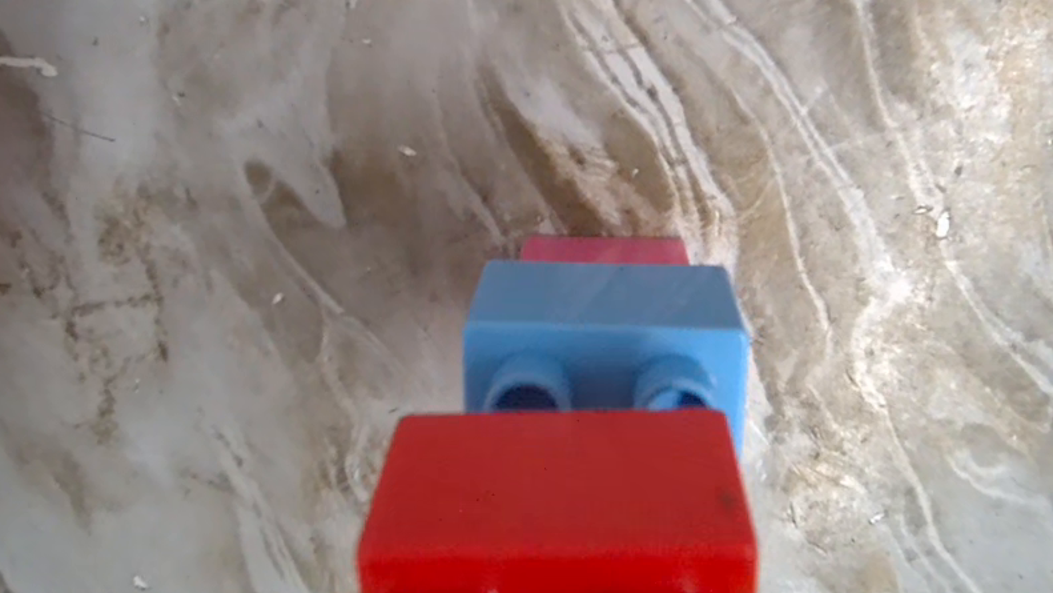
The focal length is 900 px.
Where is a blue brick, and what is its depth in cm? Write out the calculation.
Position in the image: (574, 333)
Edges: (465, 334), (749, 358)
Apparent span = sqrt((749 - 465)^2 + (358 - 334)^2) = 285 px
Physical span ≈ 3.1 cm
Distance = focal length * physical span / apparent span = 900 * 3.1 / 285 = 9.8 cm
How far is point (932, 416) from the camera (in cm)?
18.4
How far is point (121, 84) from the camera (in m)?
0.17
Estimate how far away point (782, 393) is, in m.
0.18
